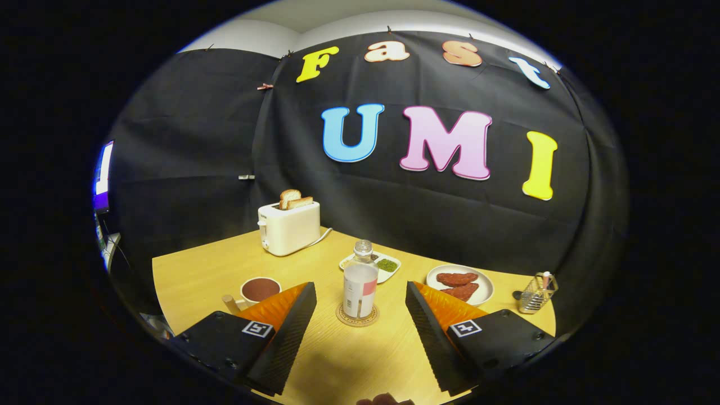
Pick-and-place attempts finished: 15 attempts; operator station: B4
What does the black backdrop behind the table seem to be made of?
It seems to be made of fabric.

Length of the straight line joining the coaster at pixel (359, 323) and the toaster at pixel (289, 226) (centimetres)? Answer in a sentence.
The direct distance between the coaster at pixel (359, 323) and the toaster at pixel (289, 226) works out to 39.2 cm.

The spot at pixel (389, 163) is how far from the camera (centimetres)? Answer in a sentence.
The depth of the spot at pixel (389, 163) is 71.4 cm.

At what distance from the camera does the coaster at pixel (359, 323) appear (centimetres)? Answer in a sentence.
From where the picture was taken, the coaster at pixel (359, 323) is about 29.8 cm away.

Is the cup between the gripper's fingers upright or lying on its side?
The cup is standing upright.

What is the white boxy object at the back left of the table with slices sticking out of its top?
It is a toaster with bread in it.

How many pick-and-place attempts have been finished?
15 attempts

